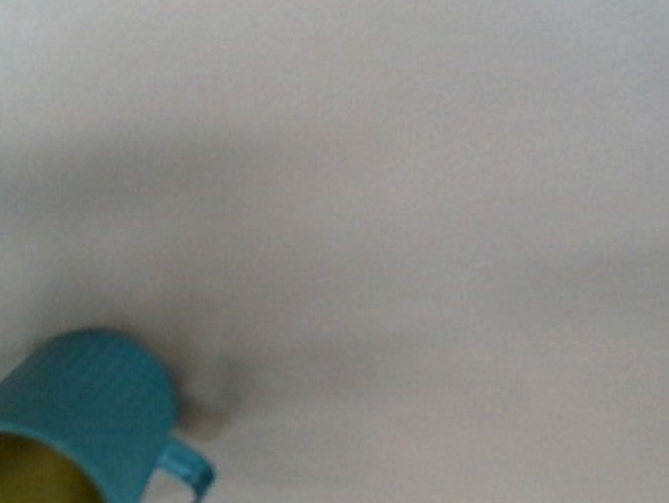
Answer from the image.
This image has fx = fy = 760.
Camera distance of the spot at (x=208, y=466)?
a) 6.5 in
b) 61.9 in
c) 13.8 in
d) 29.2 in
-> c
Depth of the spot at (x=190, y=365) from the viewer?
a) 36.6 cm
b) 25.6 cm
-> a
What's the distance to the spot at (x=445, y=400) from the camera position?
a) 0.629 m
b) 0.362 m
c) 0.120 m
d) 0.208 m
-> b
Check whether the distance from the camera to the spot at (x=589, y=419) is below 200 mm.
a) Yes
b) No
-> b
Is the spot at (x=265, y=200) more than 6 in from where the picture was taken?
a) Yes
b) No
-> a
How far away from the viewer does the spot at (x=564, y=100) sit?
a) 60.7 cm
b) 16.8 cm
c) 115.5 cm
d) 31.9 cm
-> d
